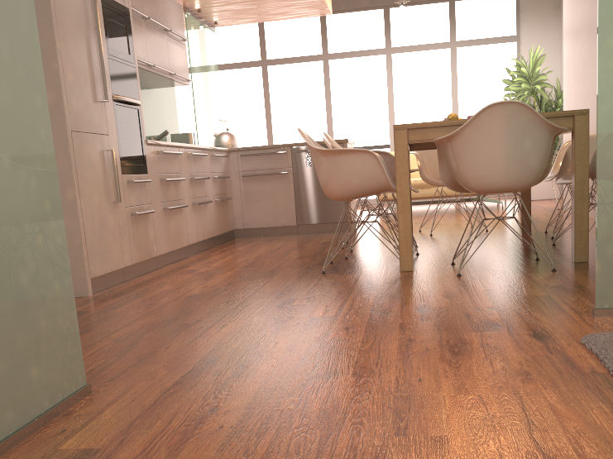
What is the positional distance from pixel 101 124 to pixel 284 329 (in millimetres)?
2251

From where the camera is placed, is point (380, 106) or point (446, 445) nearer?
point (446, 445)

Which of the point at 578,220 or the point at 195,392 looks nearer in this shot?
the point at 195,392

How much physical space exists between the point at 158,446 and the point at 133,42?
400 centimetres

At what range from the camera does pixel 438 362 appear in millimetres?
2142

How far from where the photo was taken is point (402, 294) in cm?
338

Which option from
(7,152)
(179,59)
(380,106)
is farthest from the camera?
(380,106)

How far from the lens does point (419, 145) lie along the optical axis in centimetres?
605

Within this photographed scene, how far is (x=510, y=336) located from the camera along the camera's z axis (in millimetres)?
2411

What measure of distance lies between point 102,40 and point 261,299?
2079 mm

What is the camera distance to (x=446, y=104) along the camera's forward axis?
12.1 m

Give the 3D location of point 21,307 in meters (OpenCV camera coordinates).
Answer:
(-0.70, 0.19, 1.77)

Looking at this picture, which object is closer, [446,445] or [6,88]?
[446,445]

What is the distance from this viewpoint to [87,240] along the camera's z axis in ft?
13.5

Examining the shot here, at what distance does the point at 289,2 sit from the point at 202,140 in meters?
1.93

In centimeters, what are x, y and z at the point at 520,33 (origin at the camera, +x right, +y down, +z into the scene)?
(335, -303, 1188)

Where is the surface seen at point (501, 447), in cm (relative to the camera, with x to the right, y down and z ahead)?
(40, 44, 145)

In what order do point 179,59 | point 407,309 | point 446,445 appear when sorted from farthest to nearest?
point 179,59 > point 407,309 > point 446,445

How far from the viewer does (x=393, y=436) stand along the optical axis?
1.56m

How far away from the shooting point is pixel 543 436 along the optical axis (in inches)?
58.8

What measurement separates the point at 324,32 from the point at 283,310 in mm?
9760

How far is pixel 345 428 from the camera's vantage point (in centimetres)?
162

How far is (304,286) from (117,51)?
2.08 metres
